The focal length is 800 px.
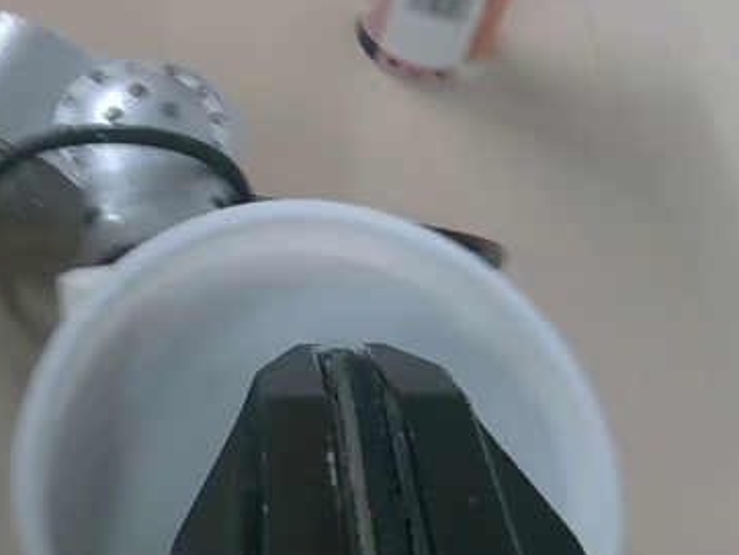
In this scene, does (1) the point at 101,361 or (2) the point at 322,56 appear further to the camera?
(2) the point at 322,56

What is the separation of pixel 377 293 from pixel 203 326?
22 mm

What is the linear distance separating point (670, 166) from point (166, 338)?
1.096 feet

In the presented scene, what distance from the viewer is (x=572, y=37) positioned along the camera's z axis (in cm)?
42.9

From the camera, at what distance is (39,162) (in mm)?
226

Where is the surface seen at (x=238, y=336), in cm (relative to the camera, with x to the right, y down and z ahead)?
(-1.6, 0.7, 9.8)

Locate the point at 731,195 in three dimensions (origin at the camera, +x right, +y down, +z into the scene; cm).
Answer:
(16.1, -3.7, 37.7)

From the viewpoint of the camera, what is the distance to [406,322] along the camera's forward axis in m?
0.10

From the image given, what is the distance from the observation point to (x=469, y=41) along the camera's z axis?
371 millimetres

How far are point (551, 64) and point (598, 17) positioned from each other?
58 mm

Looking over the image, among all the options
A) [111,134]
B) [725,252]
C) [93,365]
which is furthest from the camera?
[725,252]

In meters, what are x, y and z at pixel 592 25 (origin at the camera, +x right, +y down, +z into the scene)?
(0.117, -0.133, 0.439)

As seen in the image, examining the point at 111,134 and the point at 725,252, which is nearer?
the point at 111,134

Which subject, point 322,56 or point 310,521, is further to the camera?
point 322,56

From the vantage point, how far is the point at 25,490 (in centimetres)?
8.1

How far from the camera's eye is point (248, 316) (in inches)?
3.87

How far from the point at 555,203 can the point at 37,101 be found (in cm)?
21.6

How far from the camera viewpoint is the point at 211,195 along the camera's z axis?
0.24 m

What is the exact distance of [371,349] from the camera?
83 millimetres

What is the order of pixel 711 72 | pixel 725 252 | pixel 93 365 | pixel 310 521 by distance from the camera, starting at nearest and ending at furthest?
pixel 310 521
pixel 93 365
pixel 725 252
pixel 711 72

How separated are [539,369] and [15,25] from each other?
21.2 centimetres

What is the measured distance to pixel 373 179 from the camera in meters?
0.34
